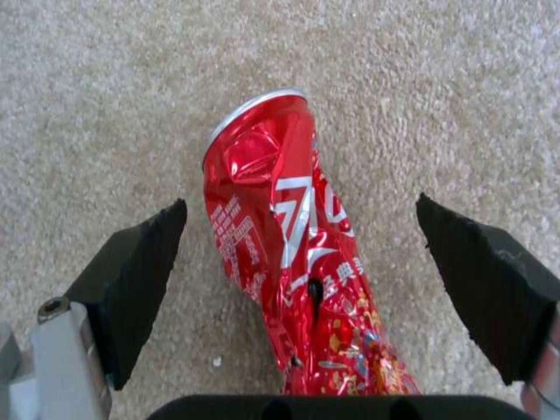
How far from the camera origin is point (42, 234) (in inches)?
5.84

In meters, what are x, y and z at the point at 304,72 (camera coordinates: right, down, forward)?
(0.015, -0.065, 0.179)

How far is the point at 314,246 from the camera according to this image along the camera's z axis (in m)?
0.126

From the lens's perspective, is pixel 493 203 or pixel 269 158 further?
pixel 493 203

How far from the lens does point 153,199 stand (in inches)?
6.10

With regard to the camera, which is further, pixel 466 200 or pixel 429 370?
pixel 466 200

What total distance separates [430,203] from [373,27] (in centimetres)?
11.8

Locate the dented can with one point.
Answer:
(291, 245)

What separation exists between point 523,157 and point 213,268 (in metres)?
0.186

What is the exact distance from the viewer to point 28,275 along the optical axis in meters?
0.143

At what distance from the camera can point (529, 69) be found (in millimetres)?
186

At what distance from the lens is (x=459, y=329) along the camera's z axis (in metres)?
0.141

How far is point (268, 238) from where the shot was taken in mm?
104

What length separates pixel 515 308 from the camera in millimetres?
77

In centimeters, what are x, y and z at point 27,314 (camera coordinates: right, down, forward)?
(-12.2, 3.8, 13.7)

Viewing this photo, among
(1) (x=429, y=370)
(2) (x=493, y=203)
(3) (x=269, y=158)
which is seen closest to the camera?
(3) (x=269, y=158)

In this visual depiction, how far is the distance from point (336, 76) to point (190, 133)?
0.306 feet

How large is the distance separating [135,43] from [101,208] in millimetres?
83
